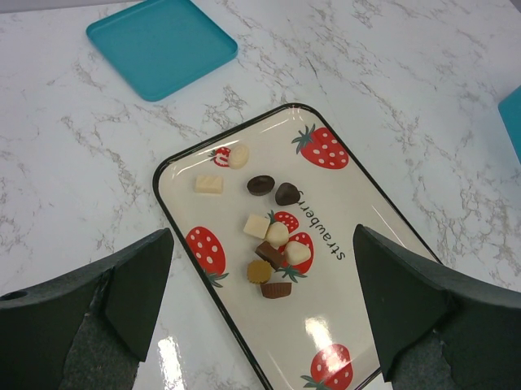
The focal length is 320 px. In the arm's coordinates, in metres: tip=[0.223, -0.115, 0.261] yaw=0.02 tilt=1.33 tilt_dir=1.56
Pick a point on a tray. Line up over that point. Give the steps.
Tray: pixel (304, 337)
Spot straight below the gripper: (241, 303)
Gap right in the picture ≈ 0.074 m
Gap up in the picture ≈ -0.036 m
Picture right, in the arm's axes = (cos(yaw), sin(yaw)) = (cos(0.02), sin(0.02)) = (1.000, 0.020)
Picture up, in the arm's axes = (-sin(yaw), cos(yaw)) = (-0.020, 1.000)
Move = gap right · picture right + gap up · picture up = 0.074 · (1.000, 0.020) + (-0.036) · (-0.020, 1.000) = (0.075, -0.035) m
Goal = tip + move = (0.223, -0.115) + (0.075, -0.035) = (0.298, -0.150) m
Length of the move = √(0.075² + (-0.035)²) = 0.083 m
Lined up before moving (within 0.02 m)? 0.083 ≥ 0.02, so no
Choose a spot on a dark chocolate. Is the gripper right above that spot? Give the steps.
Dark chocolate: pixel (264, 251)
Spot straight below the gripper: (241, 303)
Gap right in the picture ≈ 0.026 m
Gap up in the picture ≈ 0.057 m
Picture right, in the arm's axes = (cos(yaw), sin(yaw)) = (cos(0.02), sin(0.02)) = (1.000, 0.020)
Picture up, in the arm's axes = (-sin(yaw), cos(yaw)) = (-0.020, 1.000)
Move = gap right · picture right + gap up · picture up = 0.026 · (1.000, 0.020) + 0.057 · (-0.020, 1.000) = (0.025, 0.058) m
Goal = tip + move = (0.223, -0.115) + (0.025, 0.058) = (0.248, -0.057) m
Length of the move = √(0.025² + 0.058²) = 0.063 m
Lined up (within 0.02 m)? 0.063 ≥ 0.02, so no
